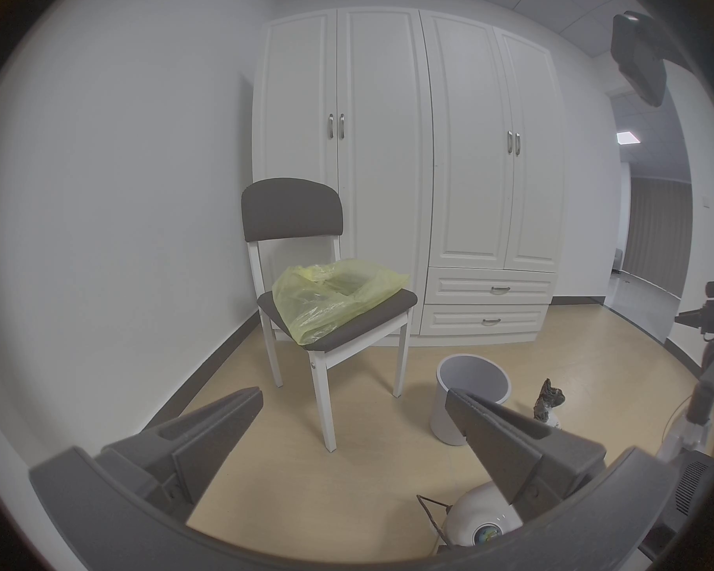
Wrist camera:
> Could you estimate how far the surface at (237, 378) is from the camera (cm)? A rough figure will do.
Depth: 80 centimetres.
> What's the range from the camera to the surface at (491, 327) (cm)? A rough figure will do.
The surface at (491, 327) sits about 98 centimetres away.
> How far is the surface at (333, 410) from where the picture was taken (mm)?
The surface at (333, 410) sits about 677 millimetres away.
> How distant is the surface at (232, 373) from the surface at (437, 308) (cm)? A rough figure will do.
Just about 105 centimetres.
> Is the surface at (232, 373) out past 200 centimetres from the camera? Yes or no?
no
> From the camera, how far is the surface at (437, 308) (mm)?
The surface at (437, 308) sits about 961 millimetres away.
